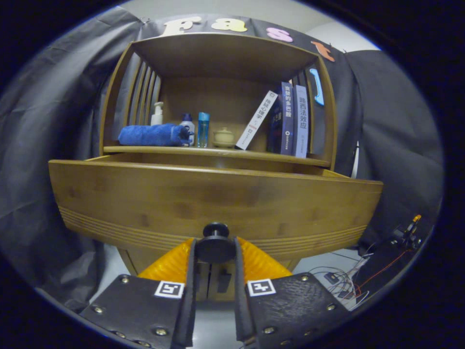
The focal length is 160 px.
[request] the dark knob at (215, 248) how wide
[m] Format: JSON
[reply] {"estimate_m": 0.031}
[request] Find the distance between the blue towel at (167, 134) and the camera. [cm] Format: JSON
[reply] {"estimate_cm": 33.6}
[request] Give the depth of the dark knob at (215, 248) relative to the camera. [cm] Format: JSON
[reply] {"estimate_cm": 12.9}
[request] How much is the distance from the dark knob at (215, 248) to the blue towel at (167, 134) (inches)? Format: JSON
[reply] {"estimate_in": 11.8}
